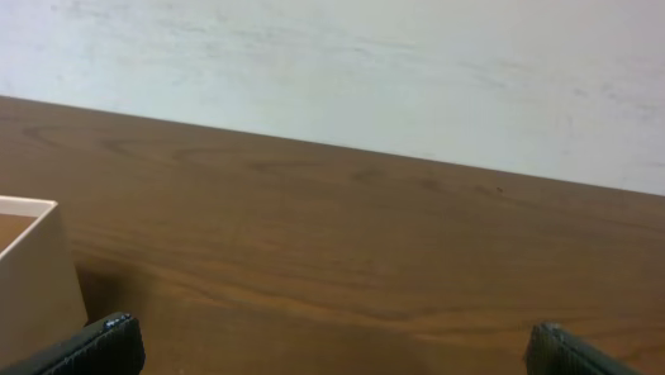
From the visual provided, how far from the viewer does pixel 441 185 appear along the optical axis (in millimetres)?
547

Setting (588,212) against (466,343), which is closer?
(466,343)

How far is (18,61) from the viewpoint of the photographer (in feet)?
1.978

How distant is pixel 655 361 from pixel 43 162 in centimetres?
63.9

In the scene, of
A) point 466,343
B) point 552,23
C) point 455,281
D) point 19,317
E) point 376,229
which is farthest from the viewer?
point 552,23

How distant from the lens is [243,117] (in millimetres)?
610

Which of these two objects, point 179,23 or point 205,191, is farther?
point 179,23

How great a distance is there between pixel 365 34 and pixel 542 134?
0.934 ft

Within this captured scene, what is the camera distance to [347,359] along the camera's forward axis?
0.291 metres

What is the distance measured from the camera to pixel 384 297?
0.351 m

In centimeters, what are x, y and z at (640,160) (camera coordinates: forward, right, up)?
(58.5, 43.9, 3.9)

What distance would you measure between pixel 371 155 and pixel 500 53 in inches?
8.44

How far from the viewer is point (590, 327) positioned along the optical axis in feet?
1.142

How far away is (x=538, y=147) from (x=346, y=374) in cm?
46.1

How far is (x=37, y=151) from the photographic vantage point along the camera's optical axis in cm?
49.6

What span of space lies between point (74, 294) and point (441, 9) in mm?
493

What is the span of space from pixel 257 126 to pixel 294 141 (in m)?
0.059

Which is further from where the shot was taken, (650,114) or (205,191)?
(650,114)

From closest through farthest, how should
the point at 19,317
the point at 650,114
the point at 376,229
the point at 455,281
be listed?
the point at 19,317 < the point at 455,281 < the point at 376,229 < the point at 650,114

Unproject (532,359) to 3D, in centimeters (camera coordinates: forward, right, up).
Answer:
(9.3, 4.6, -4.0)

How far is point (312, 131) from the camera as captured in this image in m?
0.610

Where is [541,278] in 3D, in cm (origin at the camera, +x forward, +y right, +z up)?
(40.0, 20.5, -8.9)

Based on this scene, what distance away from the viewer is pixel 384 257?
39.9 centimetres
